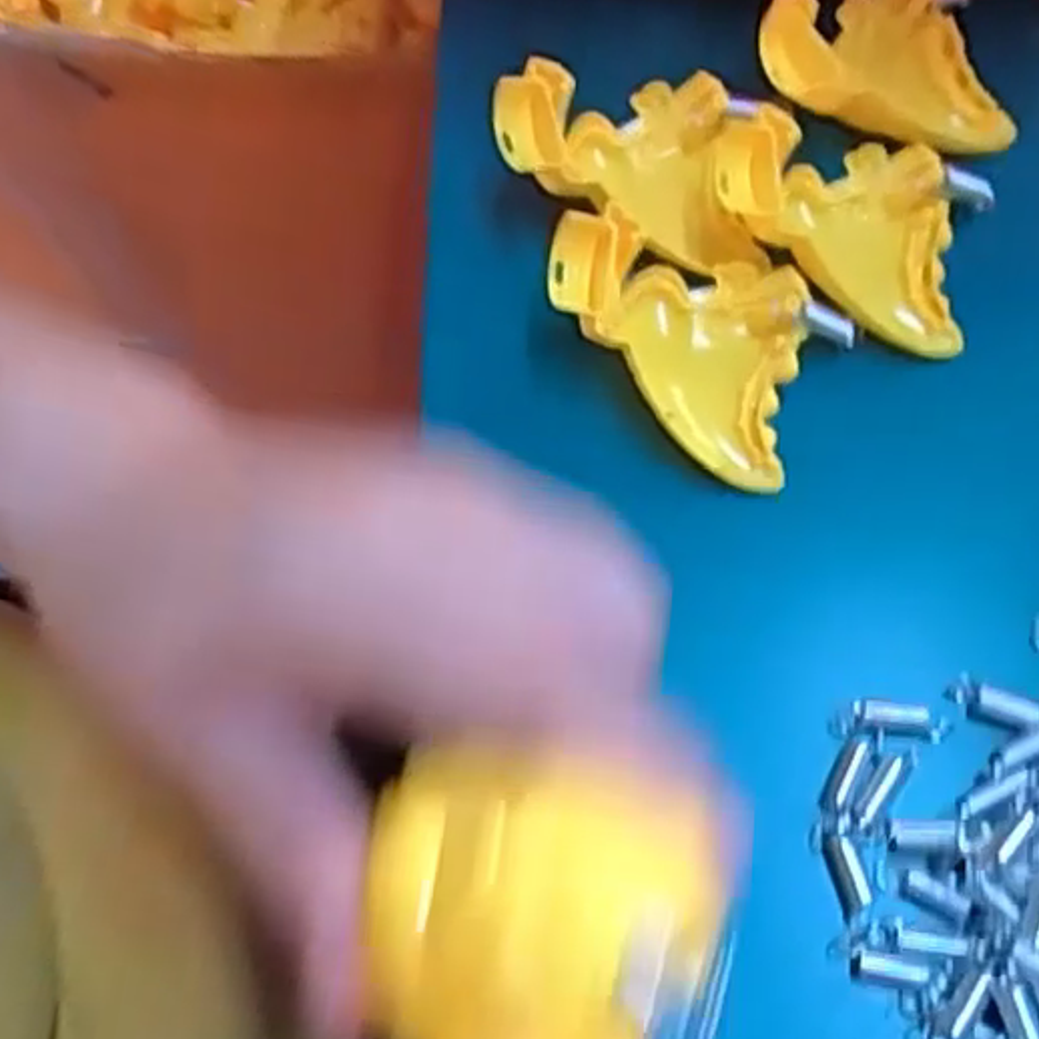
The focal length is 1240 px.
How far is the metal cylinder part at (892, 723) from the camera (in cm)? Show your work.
Endpoints: (839, 715), (947, 723)
Real size ≈ 2.6 cm
Size in pixels = √((947 − 839)² + (723 − 715)²) = 108 px
Depth = focal length × real size / size in pixels = 1240 × 2.6 / 108 = 29.9 cm
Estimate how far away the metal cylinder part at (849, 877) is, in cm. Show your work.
Endpoints: (833, 833), (862, 914)
Real size ≈ 2.0 cm
Size in pixels = √((862 − 833)² + (914 − 833)²) = 86 px
Depth = focal length × real size / size in pixels = 1240 × 2.0 / 86 = 28.8 cm
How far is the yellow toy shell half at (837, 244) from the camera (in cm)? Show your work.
Endpoints: (726, 107), (959, 353)
Real size ≈ 8.8 cm
Size in pixels = √((959 − 726)² + (353 − 107)²) = 339 px
Depth = focal length × real size / size in pixels = 1240 × 8.8 / 339 = 32.2 cm
